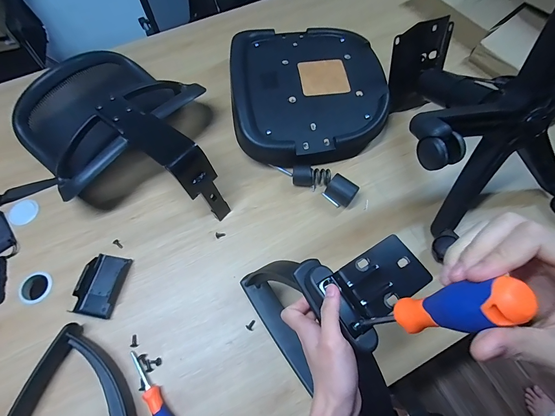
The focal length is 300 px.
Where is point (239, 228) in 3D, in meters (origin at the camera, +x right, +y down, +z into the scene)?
(-0.091, 0.049, 0.700)

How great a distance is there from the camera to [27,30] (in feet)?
5.13

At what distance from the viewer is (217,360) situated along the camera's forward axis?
58.3 centimetres

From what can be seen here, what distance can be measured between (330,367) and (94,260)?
1.944 feet

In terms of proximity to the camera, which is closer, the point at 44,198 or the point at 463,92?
the point at 463,92

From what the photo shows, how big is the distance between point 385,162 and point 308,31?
0.49 m

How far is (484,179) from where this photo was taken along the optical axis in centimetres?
62.0

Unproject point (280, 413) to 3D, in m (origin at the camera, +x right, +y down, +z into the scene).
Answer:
(0.005, 0.374, 0.536)

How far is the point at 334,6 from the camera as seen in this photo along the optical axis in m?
1.13

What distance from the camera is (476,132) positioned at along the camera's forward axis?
546 mm

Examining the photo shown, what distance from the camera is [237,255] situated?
67.0 cm

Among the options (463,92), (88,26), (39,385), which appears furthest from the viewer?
(88,26)

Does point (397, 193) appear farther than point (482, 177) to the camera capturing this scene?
Yes

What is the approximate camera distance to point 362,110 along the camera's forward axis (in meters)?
0.76

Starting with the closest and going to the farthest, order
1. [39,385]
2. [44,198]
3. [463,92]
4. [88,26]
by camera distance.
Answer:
1. [39,385]
2. [463,92]
3. [44,198]
4. [88,26]

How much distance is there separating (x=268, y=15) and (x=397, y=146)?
30.22 inches

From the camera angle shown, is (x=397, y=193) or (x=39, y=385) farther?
(x=397, y=193)

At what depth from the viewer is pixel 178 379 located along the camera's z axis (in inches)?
22.34

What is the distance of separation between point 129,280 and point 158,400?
0.25m

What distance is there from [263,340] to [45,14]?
219.9 cm

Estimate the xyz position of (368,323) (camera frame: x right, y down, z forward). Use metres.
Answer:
(0.101, 0.128, 0.328)

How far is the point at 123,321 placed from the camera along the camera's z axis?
24.13 inches

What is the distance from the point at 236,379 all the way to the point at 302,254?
11.01 inches
